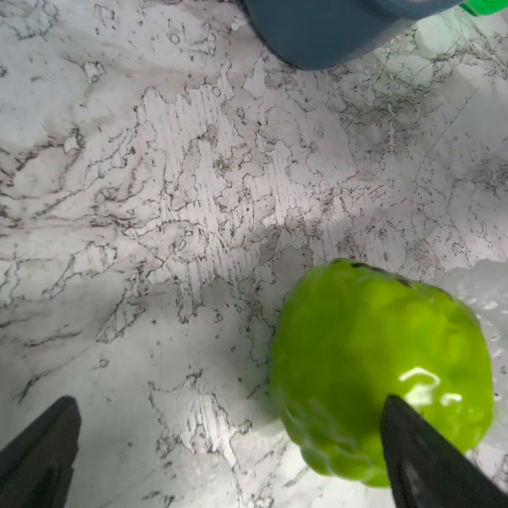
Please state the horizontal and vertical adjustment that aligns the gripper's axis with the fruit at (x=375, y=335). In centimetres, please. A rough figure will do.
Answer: Move 4 cm to the right and 2 cm up.
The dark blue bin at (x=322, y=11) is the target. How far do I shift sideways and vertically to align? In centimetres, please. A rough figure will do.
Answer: 5 cm to the right and 10 cm up.
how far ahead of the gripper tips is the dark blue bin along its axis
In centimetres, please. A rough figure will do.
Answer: It's 12 cm.
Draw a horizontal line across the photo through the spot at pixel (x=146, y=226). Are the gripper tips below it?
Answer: Yes.
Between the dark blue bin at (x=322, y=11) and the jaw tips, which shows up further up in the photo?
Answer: The dark blue bin at (x=322, y=11) is further up in the photo.
